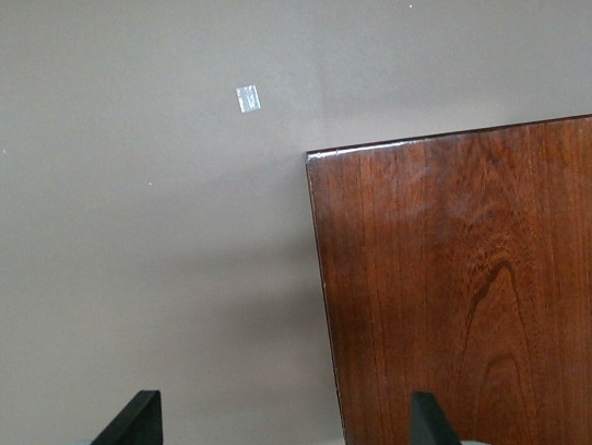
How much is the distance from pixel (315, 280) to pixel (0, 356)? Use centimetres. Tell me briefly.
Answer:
The distance from pixel (315, 280) to pixel (0, 356) is 44.8 centimetres.
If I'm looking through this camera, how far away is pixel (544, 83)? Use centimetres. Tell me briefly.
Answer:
The z-distance from the camera to pixel (544, 83) is 53.5 centimetres.
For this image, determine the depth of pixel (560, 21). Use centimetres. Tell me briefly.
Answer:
Along the camera's viewing axis, pixel (560, 21) is 52.4 centimetres out.
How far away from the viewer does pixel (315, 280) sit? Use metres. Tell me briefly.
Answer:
The range from the camera to pixel (315, 280) is 0.574 metres.
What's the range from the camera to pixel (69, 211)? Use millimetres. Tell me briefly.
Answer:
The distance from the camera to pixel (69, 211) is 559 millimetres.
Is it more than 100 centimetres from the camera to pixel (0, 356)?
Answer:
nope
